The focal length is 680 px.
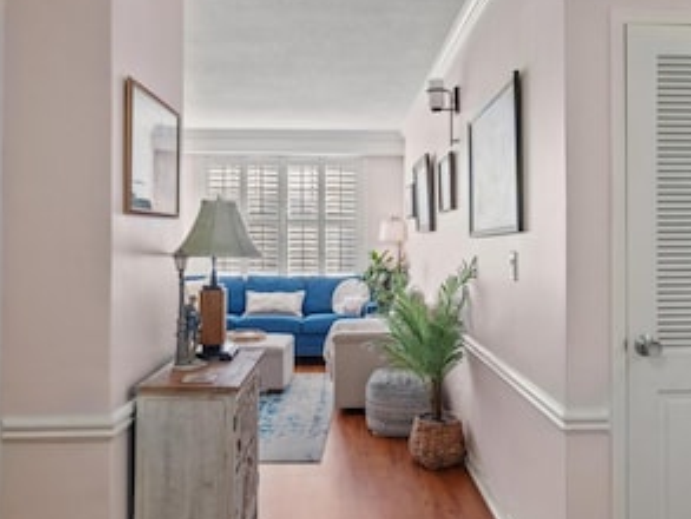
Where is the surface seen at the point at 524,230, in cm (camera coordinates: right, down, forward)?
(75, -13, 282)

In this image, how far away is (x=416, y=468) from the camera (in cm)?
400

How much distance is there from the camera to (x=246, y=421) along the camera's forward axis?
2.83m

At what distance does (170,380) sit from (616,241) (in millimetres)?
1682

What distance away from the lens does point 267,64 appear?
490cm

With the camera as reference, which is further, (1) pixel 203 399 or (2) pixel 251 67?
(2) pixel 251 67

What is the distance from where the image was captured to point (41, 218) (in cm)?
229

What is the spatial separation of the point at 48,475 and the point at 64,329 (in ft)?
1.57

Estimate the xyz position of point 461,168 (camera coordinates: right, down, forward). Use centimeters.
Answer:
(71, -56, 414)

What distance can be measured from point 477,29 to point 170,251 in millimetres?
1978

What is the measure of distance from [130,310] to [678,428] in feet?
6.49

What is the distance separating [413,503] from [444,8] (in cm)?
259

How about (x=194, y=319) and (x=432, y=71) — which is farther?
(x=432, y=71)

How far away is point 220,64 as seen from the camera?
4.92m

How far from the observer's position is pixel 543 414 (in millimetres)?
2528

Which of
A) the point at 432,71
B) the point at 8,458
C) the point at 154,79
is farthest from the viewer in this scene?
the point at 432,71

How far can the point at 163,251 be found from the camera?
3.00 m

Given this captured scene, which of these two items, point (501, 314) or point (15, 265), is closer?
point (15, 265)

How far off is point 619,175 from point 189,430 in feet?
5.73

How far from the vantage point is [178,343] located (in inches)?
112

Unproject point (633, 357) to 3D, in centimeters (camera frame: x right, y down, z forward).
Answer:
(99, 33, 233)

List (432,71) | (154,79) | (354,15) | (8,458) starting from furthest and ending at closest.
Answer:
(432,71) → (354,15) → (154,79) → (8,458)

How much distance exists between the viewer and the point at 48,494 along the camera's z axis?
229cm
